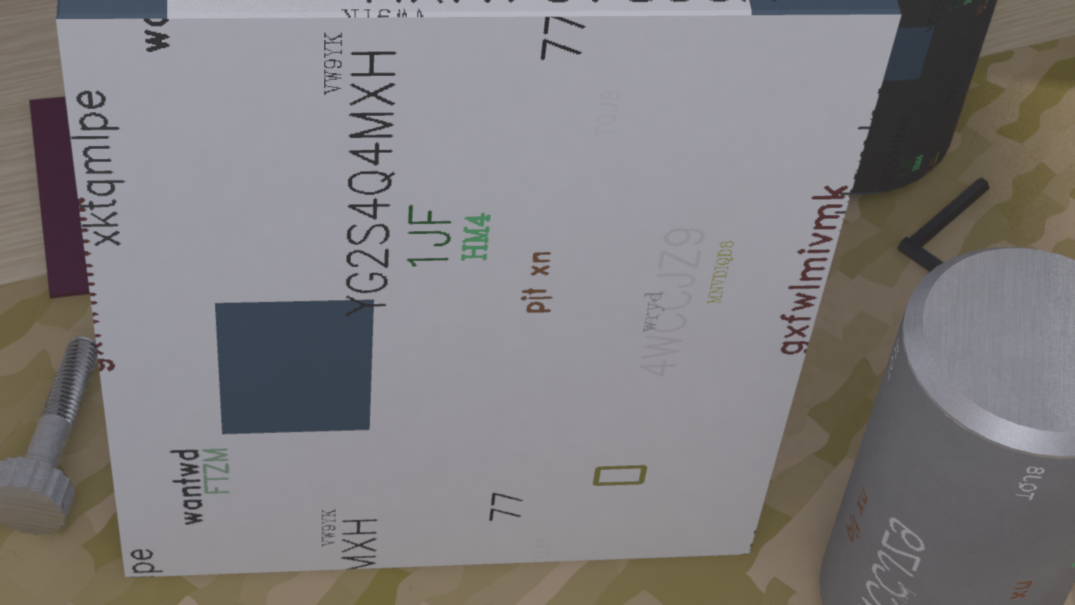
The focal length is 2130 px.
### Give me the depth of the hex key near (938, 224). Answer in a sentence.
It's roughly 704 mm from the lens.

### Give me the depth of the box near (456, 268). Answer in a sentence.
It's roughly 508 mm from the lens.

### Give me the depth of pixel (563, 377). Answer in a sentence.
It's roughly 545 mm from the lens.

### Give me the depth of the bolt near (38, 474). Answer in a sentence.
It's roughly 590 mm from the lens.

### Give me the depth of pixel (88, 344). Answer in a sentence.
It's roughly 629 mm from the lens.

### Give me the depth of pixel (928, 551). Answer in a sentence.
It's roughly 543 mm from the lens.

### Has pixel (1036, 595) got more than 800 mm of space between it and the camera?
no

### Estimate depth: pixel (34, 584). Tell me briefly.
Roughly 593 mm.

